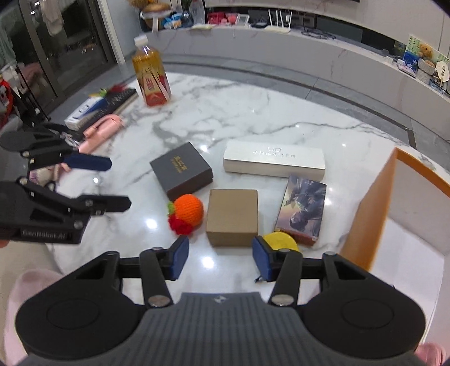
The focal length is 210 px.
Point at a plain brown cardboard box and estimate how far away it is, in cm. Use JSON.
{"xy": [233, 217], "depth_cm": 23.2}
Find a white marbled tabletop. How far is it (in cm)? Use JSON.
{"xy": [253, 113], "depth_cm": 41.6}
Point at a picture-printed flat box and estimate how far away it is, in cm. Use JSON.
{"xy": [302, 208], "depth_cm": 25.2}
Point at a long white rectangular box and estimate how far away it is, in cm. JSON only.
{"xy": [274, 163], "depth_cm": 29.2}
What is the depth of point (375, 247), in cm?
12.6
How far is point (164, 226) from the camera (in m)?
0.283
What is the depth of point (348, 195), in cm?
28.0
